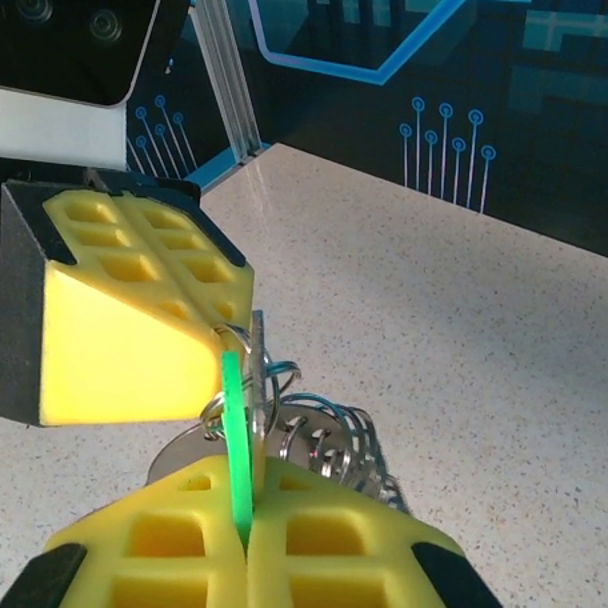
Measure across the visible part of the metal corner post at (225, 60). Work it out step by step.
Real span ~ 5.4 cm
Opposite edges: (205, 66), (239, 56)
Span in the image = sqrt((239 - 205)**2 + (66 - 56)**2) = 35 px
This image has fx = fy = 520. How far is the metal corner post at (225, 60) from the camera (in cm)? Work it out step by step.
Depth = focal length * real span / span in the image = 520 * 5.4 / 35 = 80.2 cm
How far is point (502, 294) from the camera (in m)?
0.550
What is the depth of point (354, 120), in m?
0.710
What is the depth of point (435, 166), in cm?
65.1
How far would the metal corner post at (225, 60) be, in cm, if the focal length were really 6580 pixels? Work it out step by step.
Depth = focal length * real span / span in the image = 6580 * 5.4 / 35 = 1015.2 cm
